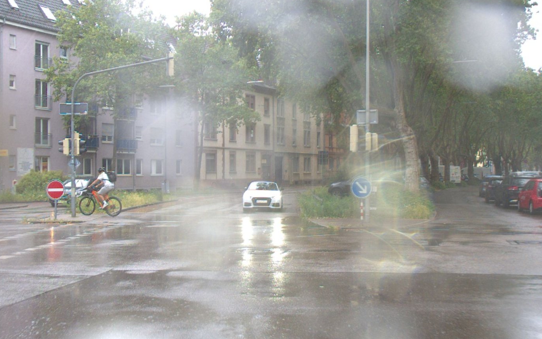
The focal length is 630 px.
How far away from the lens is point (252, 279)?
8973mm

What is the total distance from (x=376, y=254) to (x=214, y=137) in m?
49.5

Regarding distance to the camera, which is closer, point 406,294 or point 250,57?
point 406,294

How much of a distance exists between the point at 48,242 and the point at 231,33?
13.7 metres

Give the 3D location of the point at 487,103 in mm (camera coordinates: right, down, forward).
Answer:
(24206, -6987, 71926)

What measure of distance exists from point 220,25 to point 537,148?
2301cm

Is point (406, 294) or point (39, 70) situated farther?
point (39, 70)

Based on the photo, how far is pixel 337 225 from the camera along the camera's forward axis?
19.7 meters

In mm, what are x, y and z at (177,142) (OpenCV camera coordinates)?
(-9202, -2553, 61892)

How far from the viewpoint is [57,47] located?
48.5 m

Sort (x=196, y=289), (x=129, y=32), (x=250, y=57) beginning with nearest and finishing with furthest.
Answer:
(x=196, y=289) < (x=250, y=57) < (x=129, y=32)

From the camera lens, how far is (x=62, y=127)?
1926 inches

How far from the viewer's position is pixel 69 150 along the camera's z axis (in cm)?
2398

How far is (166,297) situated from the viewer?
7565 mm

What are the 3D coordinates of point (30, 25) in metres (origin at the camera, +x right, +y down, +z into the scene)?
(-17.72, -10.11, 46.03)

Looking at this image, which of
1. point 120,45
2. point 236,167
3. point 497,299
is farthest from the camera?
point 236,167

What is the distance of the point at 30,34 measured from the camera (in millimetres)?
46345

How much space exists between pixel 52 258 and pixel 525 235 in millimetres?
14841

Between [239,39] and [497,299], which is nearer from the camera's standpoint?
[497,299]

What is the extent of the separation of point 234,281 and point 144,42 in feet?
124

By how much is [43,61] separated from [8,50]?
11.3 feet

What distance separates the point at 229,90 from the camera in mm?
59657

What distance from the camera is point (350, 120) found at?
19683 millimetres
